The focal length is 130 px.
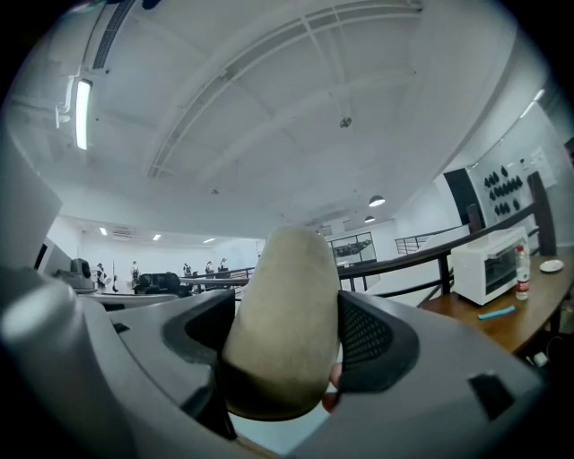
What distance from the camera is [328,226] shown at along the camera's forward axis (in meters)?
6.471

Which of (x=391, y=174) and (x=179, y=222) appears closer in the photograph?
(x=179, y=222)

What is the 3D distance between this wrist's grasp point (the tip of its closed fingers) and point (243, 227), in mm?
4850

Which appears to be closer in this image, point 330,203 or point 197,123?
point 197,123

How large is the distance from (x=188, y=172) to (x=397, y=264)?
4.133 meters

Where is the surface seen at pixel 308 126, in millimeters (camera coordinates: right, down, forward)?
(398, -1973, 2299)

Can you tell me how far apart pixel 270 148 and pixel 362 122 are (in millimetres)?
2046

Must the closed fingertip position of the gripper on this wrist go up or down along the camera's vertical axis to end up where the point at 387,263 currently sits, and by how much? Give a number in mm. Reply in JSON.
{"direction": "down", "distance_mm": 185}

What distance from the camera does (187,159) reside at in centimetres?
242.6

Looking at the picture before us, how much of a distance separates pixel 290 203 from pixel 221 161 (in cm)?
286.3

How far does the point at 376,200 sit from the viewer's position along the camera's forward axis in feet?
11.101

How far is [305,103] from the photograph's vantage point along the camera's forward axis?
5.994ft

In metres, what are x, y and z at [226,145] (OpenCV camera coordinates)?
(-1.279, -1.690, 2.429)

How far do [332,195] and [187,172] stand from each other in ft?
15.304

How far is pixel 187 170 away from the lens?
2.736 metres

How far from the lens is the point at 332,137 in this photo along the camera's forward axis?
8.418 feet

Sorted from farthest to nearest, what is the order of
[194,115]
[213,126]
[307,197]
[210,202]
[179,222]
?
1. [307,197]
2. [210,202]
3. [179,222]
4. [213,126]
5. [194,115]

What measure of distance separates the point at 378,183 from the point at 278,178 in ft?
11.524

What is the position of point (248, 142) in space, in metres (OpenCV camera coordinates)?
(-0.811, -1.744, 2.493)

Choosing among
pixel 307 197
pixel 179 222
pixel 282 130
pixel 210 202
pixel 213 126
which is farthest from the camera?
pixel 307 197

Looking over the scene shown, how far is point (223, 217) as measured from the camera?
13.209ft

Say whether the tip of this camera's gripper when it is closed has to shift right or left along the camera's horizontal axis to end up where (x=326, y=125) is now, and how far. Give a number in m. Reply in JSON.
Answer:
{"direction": "right", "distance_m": 0.783}

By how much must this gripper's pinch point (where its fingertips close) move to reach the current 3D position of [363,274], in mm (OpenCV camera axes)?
(515, 270, 702)

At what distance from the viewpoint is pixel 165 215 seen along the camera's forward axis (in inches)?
106.04

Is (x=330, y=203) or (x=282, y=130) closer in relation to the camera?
(x=282, y=130)

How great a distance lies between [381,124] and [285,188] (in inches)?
122.57

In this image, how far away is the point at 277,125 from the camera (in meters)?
2.218
